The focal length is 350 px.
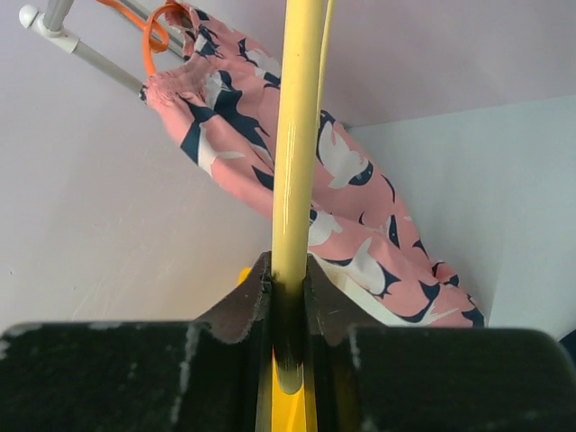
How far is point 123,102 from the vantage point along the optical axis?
0.65 metres

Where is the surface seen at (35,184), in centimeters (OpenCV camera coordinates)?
(-42.5, -5.7, 57.6)

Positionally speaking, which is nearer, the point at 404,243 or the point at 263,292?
the point at 263,292

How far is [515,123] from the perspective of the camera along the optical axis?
0.54 metres

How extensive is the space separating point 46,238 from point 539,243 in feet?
2.47

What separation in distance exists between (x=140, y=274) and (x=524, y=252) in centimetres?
65.7

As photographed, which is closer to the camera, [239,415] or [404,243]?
[239,415]

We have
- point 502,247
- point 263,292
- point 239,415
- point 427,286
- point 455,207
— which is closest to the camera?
point 239,415

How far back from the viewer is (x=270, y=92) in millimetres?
377

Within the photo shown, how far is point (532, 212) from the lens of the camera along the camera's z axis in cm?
47.5

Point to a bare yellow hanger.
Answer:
(297, 135)

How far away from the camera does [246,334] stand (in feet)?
0.20

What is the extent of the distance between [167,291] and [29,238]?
0.869 ft

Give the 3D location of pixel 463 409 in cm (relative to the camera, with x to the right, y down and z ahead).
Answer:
(1.5, 1.6, 3.0)

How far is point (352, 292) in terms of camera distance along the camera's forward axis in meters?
0.63

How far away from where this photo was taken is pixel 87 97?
615 mm

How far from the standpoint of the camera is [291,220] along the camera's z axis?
10.5cm

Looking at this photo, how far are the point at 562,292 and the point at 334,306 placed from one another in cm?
46.2
